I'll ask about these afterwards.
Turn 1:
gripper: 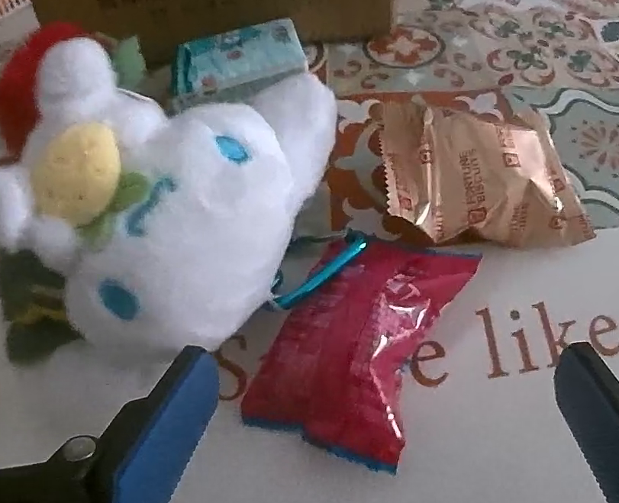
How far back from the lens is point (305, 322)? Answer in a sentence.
In this image, the depth of point (305, 322) is roughly 14.3cm.
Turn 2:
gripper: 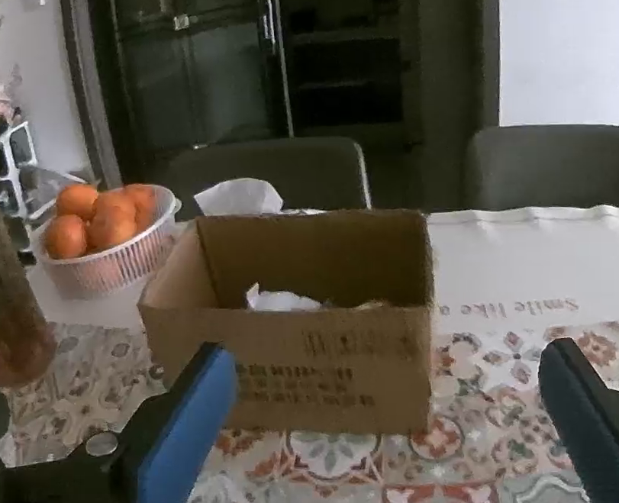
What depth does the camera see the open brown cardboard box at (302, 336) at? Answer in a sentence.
Relative to the camera, the open brown cardboard box at (302, 336) sits at a depth of 34.4cm.
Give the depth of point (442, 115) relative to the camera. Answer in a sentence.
Seen from the camera, point (442, 115) lies at a depth of 167.3cm.
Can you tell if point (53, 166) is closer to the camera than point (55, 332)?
no
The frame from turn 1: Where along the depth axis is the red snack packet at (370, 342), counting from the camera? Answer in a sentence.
Relative to the camera, the red snack packet at (370, 342) sits at a depth of 13.0cm.
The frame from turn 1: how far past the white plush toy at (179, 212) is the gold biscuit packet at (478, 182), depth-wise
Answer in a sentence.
From the viewpoint, the gold biscuit packet at (478, 182) is farther than the white plush toy at (179, 212) by approximately 4.2cm.
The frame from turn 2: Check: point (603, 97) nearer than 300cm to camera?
yes
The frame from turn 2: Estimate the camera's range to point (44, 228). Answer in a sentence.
The distance from the camera to point (44, 228) is 73.1cm.
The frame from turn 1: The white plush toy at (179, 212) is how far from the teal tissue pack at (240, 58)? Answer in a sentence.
The teal tissue pack at (240, 58) and the white plush toy at (179, 212) are 14.0cm apart.
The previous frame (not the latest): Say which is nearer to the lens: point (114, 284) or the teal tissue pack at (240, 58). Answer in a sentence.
Measured from the camera, the closer of point (114, 284) and the teal tissue pack at (240, 58) is point (114, 284).
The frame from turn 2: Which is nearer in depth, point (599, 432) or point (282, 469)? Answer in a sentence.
Of point (599, 432) and point (282, 469), nearest the camera position is point (599, 432).
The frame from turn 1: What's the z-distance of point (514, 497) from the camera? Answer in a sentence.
Point (514, 497) lies at roughly 12.0cm from the camera.
